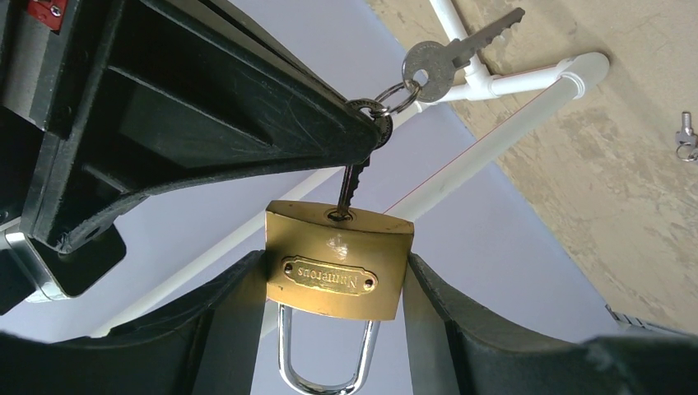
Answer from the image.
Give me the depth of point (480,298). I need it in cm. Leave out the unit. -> 72.0
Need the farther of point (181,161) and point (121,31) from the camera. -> point (181,161)
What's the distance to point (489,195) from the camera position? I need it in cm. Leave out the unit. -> 74.1
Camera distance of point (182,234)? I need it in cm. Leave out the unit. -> 69.2
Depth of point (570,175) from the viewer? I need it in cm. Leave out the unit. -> 54.2
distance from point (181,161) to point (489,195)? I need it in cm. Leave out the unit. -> 70.7
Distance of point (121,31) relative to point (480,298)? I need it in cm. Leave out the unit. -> 74.4
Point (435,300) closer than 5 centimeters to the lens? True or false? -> False.
